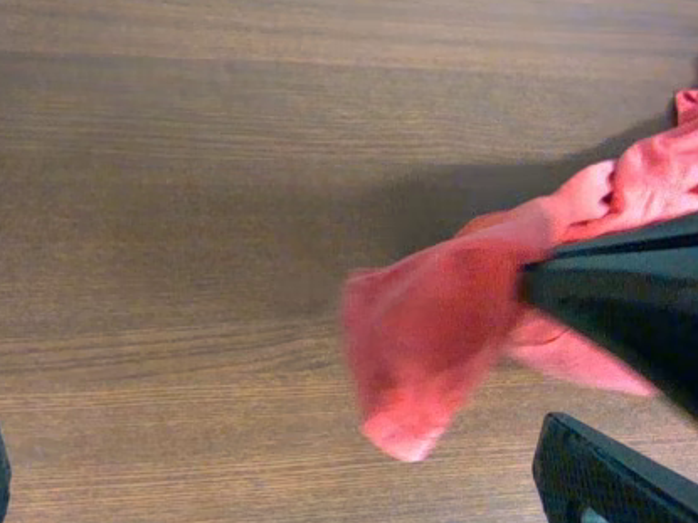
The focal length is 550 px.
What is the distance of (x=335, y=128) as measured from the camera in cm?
46.0

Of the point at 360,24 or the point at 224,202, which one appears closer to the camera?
the point at 224,202

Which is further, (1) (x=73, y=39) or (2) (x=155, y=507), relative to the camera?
(1) (x=73, y=39)

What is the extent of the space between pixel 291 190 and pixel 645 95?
0.394 metres

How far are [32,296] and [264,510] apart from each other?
199 mm

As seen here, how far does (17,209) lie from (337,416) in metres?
0.261

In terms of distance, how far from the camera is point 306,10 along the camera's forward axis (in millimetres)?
513

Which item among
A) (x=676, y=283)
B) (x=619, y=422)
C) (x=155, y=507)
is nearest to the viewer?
(x=676, y=283)

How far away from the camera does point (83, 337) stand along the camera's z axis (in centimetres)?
33.1

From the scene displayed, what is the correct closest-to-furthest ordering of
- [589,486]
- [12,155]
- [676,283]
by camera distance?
1. [589,486]
2. [676,283]
3. [12,155]

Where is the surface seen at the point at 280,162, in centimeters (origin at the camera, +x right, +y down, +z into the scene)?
(-5.6, -7.9, 43.0)

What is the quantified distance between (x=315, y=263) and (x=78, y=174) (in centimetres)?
18.6

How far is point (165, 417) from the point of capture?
32.5cm

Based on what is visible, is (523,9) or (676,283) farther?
(523,9)

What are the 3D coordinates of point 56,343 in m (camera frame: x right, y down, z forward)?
(-0.185, 0.052, 0.324)

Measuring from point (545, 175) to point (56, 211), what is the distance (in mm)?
402

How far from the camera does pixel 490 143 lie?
1.639ft

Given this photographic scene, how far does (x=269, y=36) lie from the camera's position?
19.15 inches

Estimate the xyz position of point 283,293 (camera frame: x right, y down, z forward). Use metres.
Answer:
(-0.047, 0.022, 0.383)

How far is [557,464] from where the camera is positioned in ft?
0.313

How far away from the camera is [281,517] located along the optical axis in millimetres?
321

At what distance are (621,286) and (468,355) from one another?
5.4 centimetres

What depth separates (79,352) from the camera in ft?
1.069
